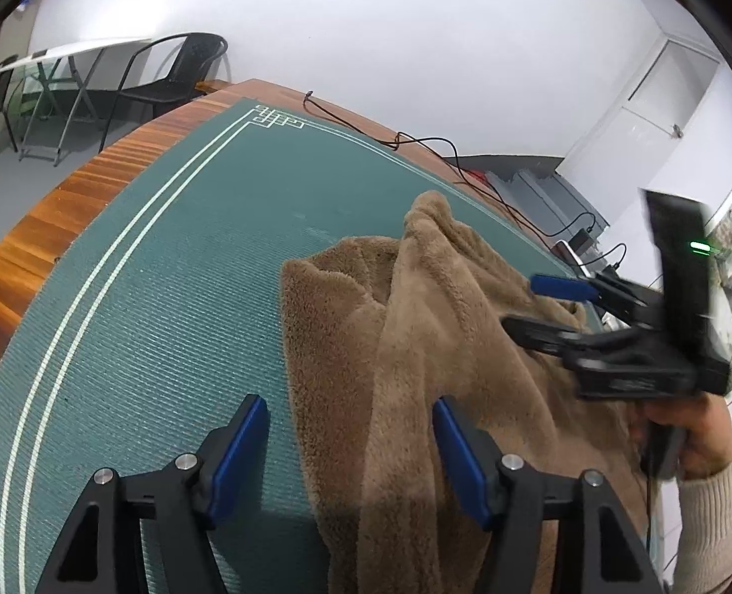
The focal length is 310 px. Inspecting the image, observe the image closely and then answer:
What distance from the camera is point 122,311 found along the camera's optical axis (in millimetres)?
109

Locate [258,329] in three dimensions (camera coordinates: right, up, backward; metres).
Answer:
(-0.052, -0.015, -0.142)

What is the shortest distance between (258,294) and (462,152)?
2.04m

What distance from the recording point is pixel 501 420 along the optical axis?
4.92 inches

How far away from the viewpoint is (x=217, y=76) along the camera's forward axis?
1.31 metres

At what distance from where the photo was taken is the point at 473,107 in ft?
5.15

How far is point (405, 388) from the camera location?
4.36 inches

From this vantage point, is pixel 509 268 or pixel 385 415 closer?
pixel 385 415

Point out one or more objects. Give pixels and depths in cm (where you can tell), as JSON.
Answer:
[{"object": "wooden table", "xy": [56, 216]}, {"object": "green mat", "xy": [156, 306], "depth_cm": 12.1}, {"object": "brown fleece garment", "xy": [455, 331], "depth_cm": 14.0}]

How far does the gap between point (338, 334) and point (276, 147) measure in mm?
240

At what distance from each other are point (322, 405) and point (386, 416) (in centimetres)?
2.6

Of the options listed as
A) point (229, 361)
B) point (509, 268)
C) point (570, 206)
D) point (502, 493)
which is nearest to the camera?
point (502, 493)

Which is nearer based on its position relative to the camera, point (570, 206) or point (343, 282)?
point (343, 282)

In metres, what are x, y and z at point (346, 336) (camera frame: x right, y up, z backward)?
(-0.008, -0.017, -0.130)

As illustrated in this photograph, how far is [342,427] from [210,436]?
5.1 centimetres

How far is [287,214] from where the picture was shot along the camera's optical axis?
8.38 inches

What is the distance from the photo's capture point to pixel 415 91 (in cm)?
151.3

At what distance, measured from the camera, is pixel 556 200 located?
5.830 feet
